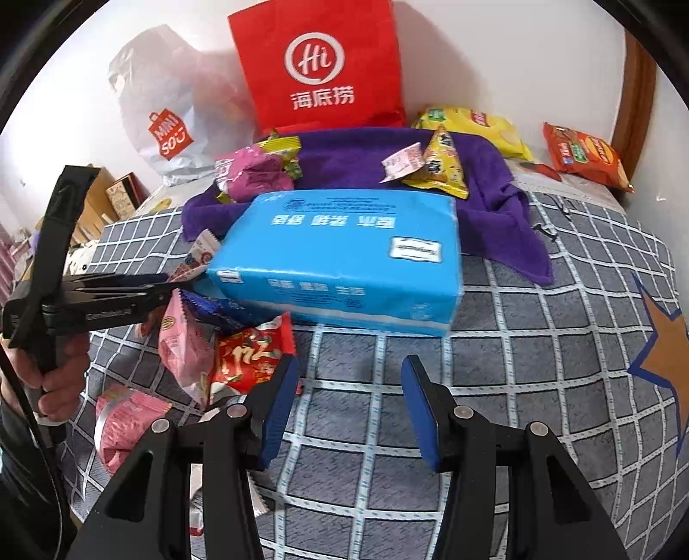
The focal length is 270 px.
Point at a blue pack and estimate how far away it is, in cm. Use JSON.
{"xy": [367, 259], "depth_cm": 13.7}
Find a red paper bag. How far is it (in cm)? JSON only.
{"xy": [297, 73], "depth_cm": 27.2}
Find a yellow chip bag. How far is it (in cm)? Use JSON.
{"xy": [496, 129], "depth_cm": 30.1}
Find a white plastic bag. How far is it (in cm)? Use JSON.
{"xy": [183, 111], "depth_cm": 28.3}
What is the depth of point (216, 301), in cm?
15.4
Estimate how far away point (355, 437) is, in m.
0.13
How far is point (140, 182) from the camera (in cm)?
59.1
